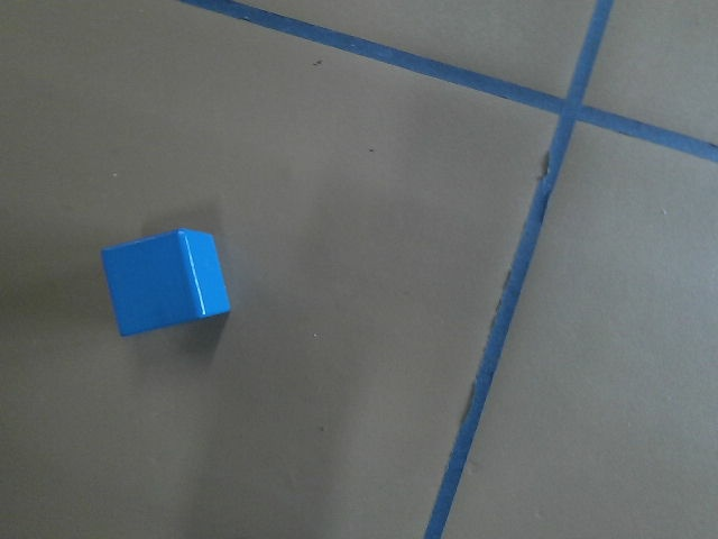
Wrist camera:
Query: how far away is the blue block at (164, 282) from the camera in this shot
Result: 28.2 centimeters
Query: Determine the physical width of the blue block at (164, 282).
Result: 6.4 centimeters
